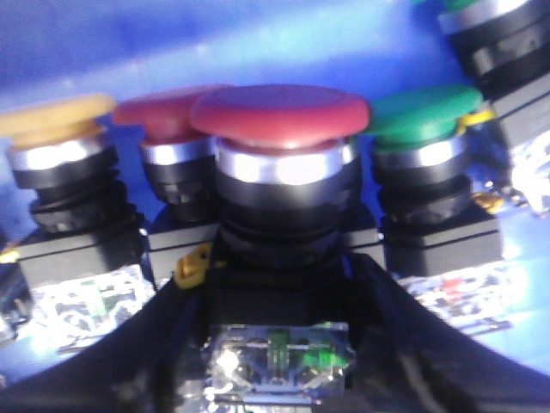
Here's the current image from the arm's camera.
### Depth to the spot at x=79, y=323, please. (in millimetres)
132 millimetres.

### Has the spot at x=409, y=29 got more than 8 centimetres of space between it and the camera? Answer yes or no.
Yes.

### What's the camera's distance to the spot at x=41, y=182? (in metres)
0.118 metres.

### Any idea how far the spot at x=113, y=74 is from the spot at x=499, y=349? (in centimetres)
17.8 centimetres.

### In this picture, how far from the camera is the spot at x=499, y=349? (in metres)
0.169 metres.

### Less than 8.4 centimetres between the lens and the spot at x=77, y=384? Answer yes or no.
Yes.

